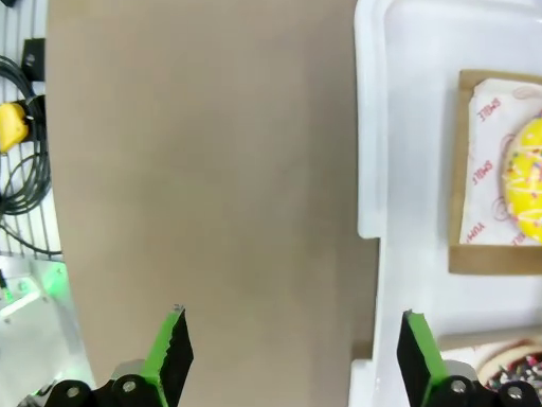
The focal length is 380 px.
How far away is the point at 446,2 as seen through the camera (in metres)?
0.212

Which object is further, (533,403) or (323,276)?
(323,276)

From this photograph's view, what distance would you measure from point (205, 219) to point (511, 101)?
0.794 feet

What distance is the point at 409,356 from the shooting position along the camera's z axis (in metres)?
0.116

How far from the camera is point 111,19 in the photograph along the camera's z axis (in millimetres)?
265

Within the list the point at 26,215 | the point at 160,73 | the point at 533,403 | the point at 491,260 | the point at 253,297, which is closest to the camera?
the point at 533,403

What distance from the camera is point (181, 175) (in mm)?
284

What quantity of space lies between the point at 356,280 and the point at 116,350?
234 millimetres

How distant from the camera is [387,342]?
28.1 cm

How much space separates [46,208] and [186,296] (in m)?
0.308

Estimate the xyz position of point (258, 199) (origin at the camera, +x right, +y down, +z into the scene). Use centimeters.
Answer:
(-0.9, -0.3, 27.9)

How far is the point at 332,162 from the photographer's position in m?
0.265

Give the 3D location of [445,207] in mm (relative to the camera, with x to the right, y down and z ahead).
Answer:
(122, 2, 252)

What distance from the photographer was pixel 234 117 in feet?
0.881

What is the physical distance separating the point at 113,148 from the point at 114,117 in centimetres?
2.5

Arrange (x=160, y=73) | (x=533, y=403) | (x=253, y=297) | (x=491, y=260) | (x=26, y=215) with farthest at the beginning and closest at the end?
1. (x=26, y=215)
2. (x=253, y=297)
3. (x=160, y=73)
4. (x=491, y=260)
5. (x=533, y=403)

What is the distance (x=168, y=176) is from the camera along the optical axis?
0.286m

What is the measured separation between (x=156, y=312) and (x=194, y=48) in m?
0.217

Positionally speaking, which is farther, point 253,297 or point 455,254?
point 253,297

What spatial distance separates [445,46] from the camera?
0.226 meters

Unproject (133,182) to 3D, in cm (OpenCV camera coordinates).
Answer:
(-10.8, -1.7, 29.1)

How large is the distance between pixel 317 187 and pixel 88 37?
0.220 m

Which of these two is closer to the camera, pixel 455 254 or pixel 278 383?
pixel 455 254
